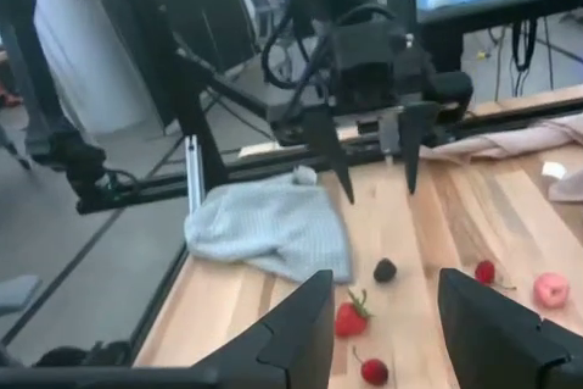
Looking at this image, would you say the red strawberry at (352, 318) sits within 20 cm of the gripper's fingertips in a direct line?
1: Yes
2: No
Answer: 2
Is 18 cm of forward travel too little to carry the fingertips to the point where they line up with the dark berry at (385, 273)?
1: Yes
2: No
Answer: 1
